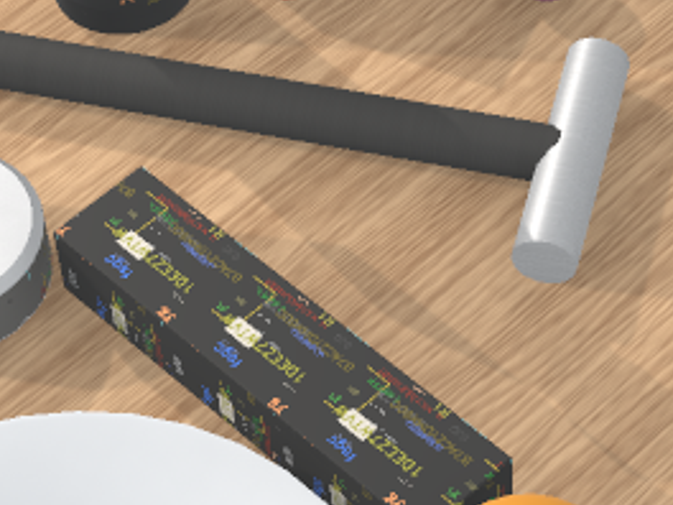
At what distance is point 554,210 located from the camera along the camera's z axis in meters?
1.100

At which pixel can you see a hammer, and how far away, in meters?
(330,118), 1.140 meters

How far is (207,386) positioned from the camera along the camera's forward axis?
1068mm

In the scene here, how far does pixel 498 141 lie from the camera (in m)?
1.127

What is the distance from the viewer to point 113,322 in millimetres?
1102

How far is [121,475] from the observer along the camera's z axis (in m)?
1.046
